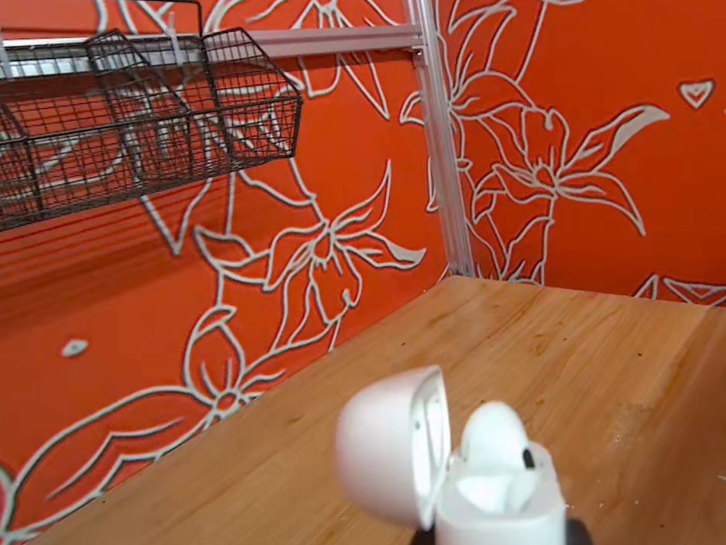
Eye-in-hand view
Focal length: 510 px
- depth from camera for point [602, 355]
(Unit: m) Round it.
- 0.55 m.
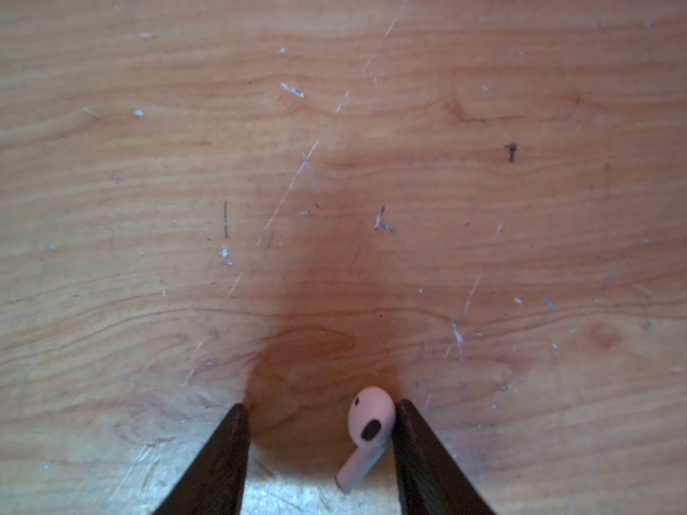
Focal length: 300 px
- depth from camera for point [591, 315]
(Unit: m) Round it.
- 0.10 m.
